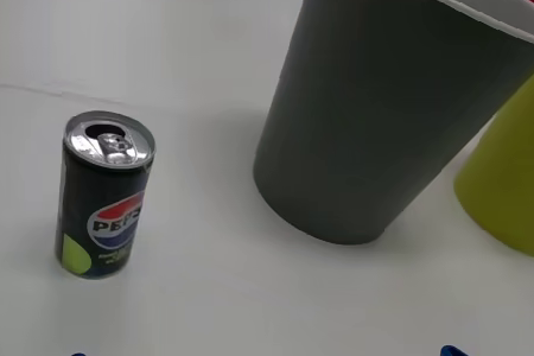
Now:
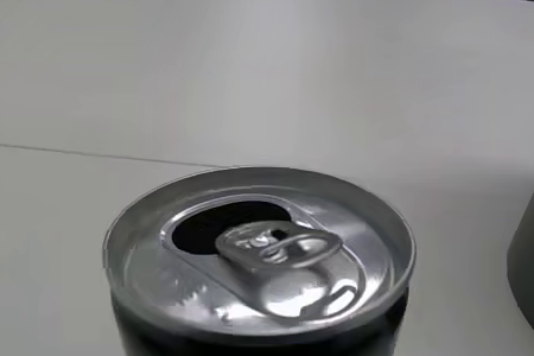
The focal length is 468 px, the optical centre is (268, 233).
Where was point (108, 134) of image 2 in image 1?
[11, 75]
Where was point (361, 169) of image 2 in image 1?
[182, 110]
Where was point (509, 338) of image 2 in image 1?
[249, 199]
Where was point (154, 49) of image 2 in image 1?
[26, 2]
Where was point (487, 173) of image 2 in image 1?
[256, 118]
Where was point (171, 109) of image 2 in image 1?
[52, 59]
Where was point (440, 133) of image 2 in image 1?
[233, 90]
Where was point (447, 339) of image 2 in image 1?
[219, 198]
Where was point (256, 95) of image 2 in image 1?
[112, 52]
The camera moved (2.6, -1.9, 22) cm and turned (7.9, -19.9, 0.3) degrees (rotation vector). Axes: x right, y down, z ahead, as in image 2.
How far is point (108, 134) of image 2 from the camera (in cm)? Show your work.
Same point in image 1: (11, 75)
Lens distortion: small
Without the rotation = (11, 75) rotated by (-7.9, 19.9, -0.3) degrees = (199, 159)
Disparity in x = 199 - 108 = 91 px
Pixels from centre = 199 - 268 = -69 px
Depth = (focal length · move right - pixels from centre · move ahead) / disparity = (468 · 2.6 - (-69) · 22) / 91 = (1216.8 - (-1518)) / 91 = 2734.8 / 91 = 30.1 cm
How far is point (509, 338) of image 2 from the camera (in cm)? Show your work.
Same point in image 1: (249, 199)
Lens distortion: small
Without the rotation = (249, 199) rotated by (-7.9, 19.9, -0.3) degrees = (416, 264)
Disparity in x = 416 - 509 = -93 px
Pixels from centre = 416 - 268 = 148 px
Depth = (focal length · move right - pixels from centre · move ahead) / disparity = (468 · 2.6 - 148 · 22) / (-93) = (1216.8 - 3256) / (-93) = -2039.2 / (-93) = 21.9 cm
